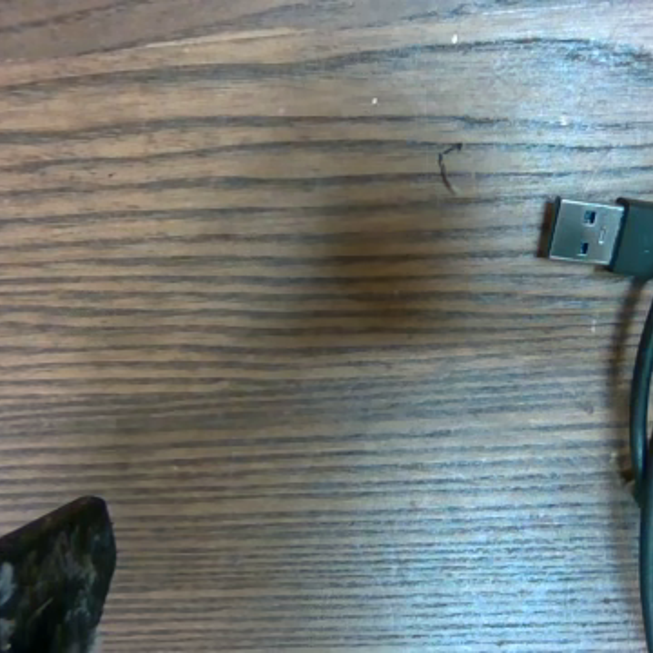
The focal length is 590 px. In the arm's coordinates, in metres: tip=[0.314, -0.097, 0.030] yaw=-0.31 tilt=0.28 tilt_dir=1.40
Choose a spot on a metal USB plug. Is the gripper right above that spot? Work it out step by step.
Metal USB plug: pixel (590, 224)
Going straight down, the gripper lands at: (410, 446)
Offset right in the image ≈ 0.035 m
Offset up in the image ≈ 0.050 m
Image right, in the arm's axes = (cos(yaw), sin(yaw)) = (cos(-0.31), sin(-0.31)) = (0.952, -0.305)
Image up, in the arm's axes = (-sin(yaw), cos(yaw)) = (0.305, 0.952)
Move = offset right · image right + offset up · image up = 0.035 · (0.952, -0.305) + 0.050 · (0.305, 0.952) = (0.049, 0.037) m
New position = tip + move = (0.314, -0.097) + (0.049, 0.037) = (0.363, -0.060) m
Length of the move = √(0.049² + 0.037²) = 0.061 m
Lined up (within 0.02 m)? 0.061 ≥ 0.02, so no
